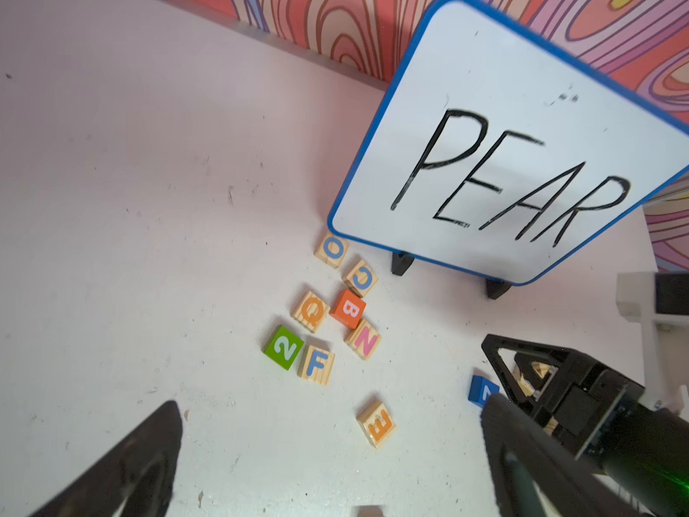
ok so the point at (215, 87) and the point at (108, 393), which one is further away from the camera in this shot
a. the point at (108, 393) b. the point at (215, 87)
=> b.
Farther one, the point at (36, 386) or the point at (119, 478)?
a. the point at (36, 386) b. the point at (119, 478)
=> a.
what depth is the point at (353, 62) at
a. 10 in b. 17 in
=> b.
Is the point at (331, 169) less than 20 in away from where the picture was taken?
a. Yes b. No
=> a.
